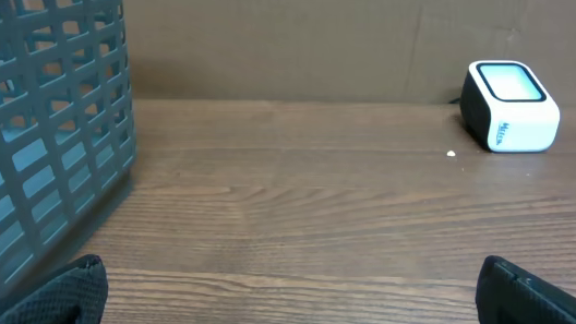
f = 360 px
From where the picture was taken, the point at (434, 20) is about 54.0cm away.
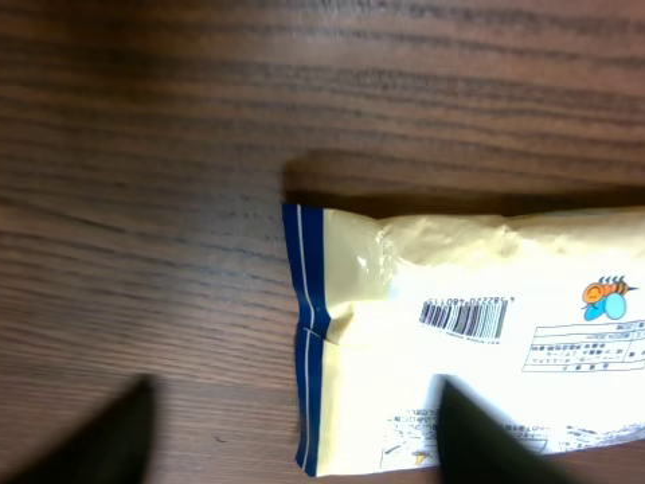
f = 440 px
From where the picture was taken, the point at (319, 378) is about 16.0cm away.
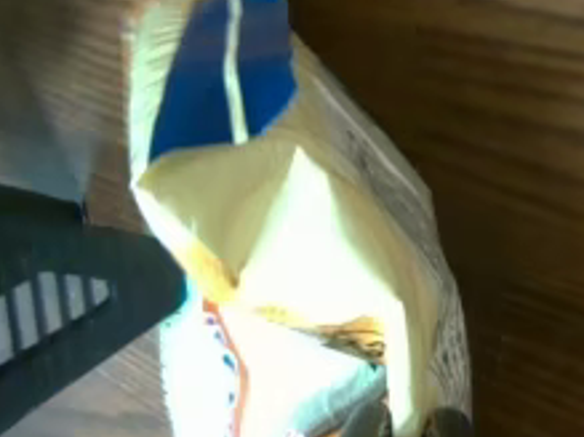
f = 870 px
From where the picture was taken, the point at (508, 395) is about 18.7cm away.
